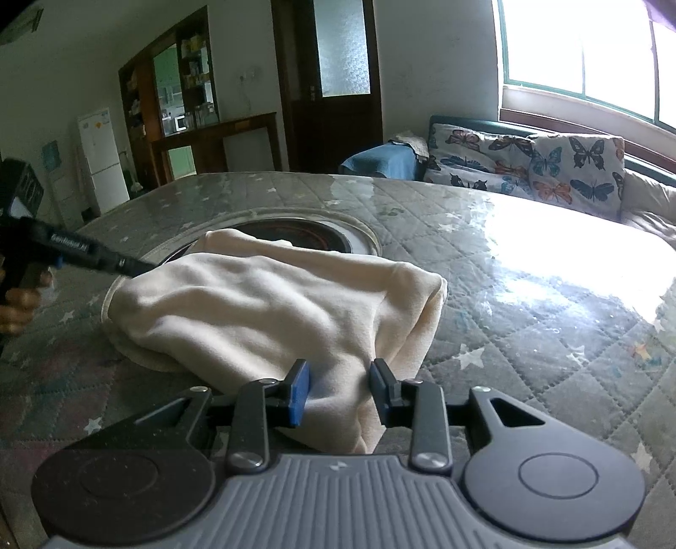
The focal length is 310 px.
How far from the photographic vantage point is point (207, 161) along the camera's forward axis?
9.026 ft

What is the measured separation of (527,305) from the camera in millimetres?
225

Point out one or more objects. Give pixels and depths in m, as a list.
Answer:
- cream garment (262, 308): 0.184 m
- white fridge (101, 156): 2.749 m
- round dark inset (295, 230): 0.387 m
- quilted table cover (507, 316): 0.216 m
- dark door (338, 85): 2.175 m

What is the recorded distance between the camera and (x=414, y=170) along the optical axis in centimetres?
152.4

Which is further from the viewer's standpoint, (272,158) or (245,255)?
(272,158)

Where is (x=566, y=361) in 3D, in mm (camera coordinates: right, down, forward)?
(157, 46, 172)

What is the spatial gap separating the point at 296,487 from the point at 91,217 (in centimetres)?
469.1

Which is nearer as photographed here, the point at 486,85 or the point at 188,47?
the point at 486,85

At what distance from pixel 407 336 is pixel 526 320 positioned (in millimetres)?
116

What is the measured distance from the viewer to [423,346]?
0.557 feet

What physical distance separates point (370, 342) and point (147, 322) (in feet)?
0.483

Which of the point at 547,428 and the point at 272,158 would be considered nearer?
the point at 547,428

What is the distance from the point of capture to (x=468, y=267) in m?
0.279

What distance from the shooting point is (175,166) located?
3.632 meters

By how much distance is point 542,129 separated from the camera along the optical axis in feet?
4.957

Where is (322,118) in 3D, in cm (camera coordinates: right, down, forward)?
(-13.8, -144.0, 230.0)

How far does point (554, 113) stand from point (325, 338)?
253.5cm

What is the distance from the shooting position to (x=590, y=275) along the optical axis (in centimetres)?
25.0
